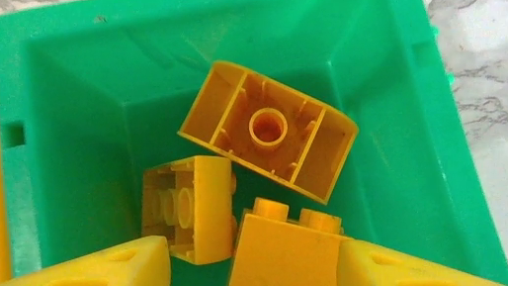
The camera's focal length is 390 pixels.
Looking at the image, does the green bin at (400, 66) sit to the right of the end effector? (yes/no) yes
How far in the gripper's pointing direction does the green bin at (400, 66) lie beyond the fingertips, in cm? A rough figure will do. 4
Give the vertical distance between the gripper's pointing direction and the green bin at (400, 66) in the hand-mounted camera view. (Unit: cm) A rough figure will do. up: 4
